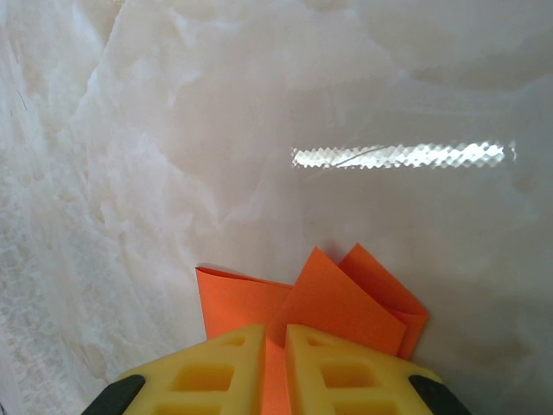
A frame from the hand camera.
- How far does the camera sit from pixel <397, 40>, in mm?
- 60 mm
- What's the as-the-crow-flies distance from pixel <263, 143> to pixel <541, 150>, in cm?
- 5.6 cm
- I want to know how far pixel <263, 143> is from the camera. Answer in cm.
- 8.5 cm
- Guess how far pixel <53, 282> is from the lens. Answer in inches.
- 8.8 in
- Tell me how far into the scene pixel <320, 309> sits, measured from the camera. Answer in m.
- 0.083 m
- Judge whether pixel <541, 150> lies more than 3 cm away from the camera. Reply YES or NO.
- YES
